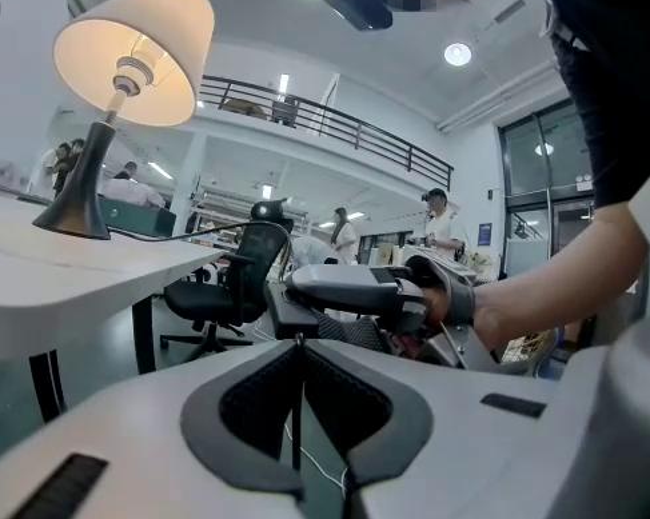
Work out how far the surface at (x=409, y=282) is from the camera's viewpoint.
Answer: 0.17 m
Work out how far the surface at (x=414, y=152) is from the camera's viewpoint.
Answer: 4.09 m
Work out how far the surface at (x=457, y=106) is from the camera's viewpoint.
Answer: 3.94 m
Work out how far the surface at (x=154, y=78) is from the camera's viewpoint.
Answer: 0.15 m
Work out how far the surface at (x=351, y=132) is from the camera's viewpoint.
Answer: 3.55 m
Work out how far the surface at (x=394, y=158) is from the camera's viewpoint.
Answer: 3.88 m
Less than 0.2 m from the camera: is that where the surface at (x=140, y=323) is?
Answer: no
